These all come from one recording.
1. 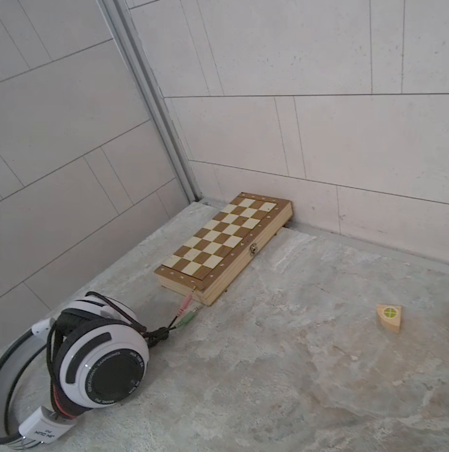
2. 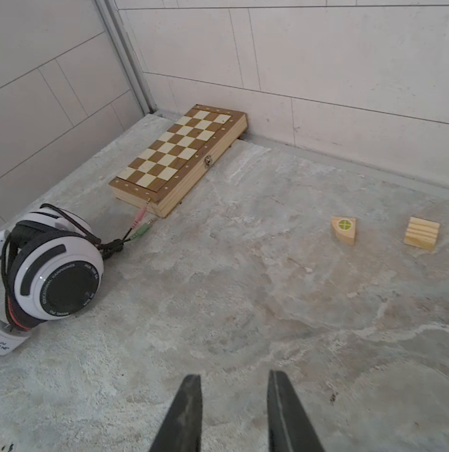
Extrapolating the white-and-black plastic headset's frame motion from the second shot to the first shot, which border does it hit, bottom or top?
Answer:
Bottom.
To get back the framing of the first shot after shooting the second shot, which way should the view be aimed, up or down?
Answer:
Up.
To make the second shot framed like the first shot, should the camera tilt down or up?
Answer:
Up.
